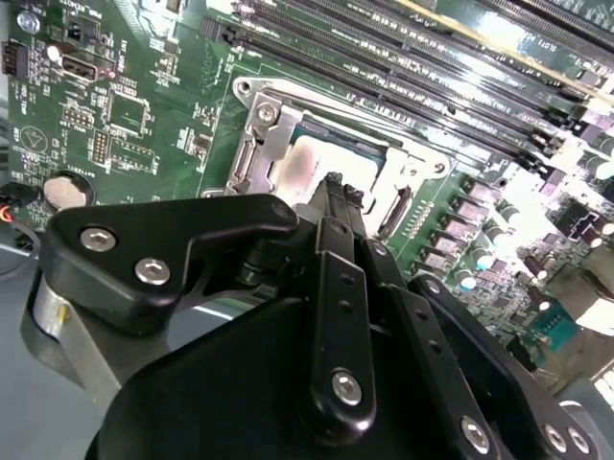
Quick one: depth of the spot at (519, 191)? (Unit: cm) about 18.0 cm
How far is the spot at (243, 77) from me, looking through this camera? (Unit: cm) about 15.7 cm
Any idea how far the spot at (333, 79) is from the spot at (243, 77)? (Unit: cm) about 3.7 cm
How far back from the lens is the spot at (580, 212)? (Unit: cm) about 17.7 cm
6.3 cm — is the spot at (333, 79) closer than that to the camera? no
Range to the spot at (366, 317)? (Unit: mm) about 82 mm
